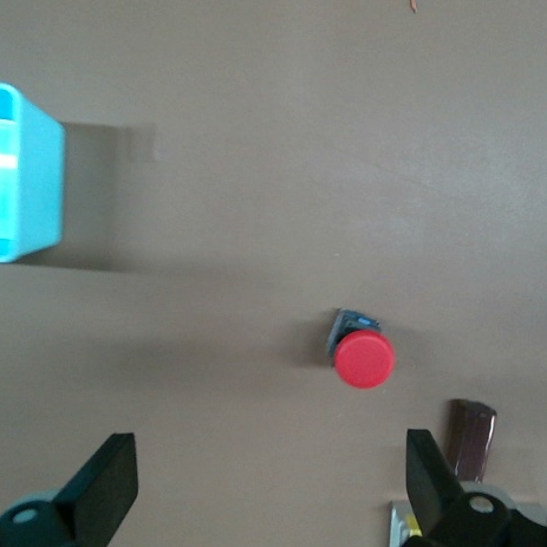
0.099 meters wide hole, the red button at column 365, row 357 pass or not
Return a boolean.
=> true
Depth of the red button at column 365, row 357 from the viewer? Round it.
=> The range from the camera to the red button at column 365, row 357 is 31 centimeters.
